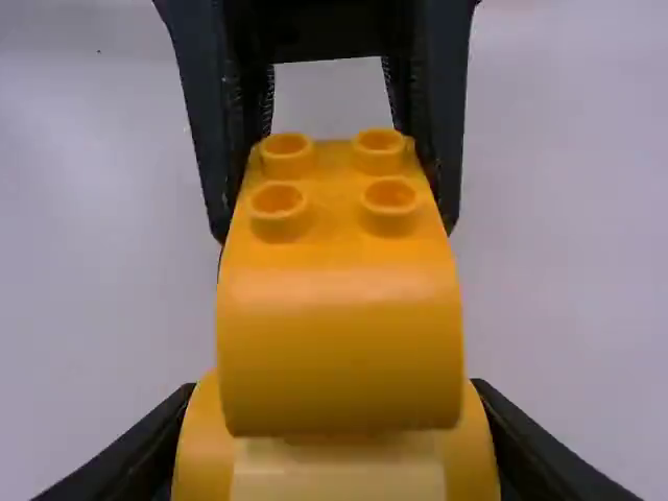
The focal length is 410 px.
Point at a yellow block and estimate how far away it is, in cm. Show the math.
Position in the image: (339, 308)
Edges: (219, 288), (455, 277)
Size in the image = sqrt((455 - 219)^2 + (288 - 277)^2) = 236 px
Real size ≈ 3.2 cm
Distance from the camera = focal length * real size / size in the image = 410 * 3.2 / 236 = 5.6 cm
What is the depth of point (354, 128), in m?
0.20
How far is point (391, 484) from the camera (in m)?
0.06
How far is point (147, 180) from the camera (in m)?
0.17
